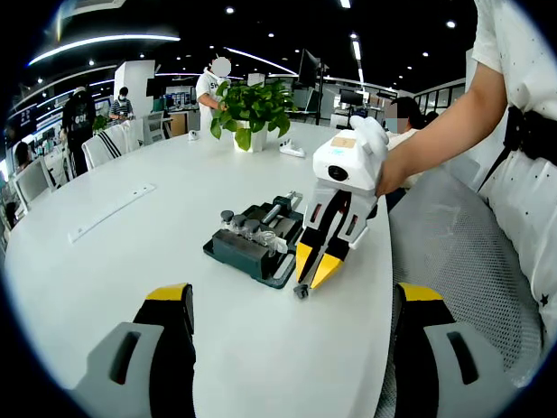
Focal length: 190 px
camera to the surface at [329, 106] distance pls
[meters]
The z-distance from the camera to the surface at [329, 106] is 4.792m.
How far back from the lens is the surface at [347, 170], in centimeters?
From the viewpoint of this photo, the surface at [347, 170] is 18.5cm away.
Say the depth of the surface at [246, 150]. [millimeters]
From the lens, the surface at [246, 150] is about 701mm away.
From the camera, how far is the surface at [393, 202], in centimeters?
The camera sees the surface at [393, 202] at a depth of 98.6cm.
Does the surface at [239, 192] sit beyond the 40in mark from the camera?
No.
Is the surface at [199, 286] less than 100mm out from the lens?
No.
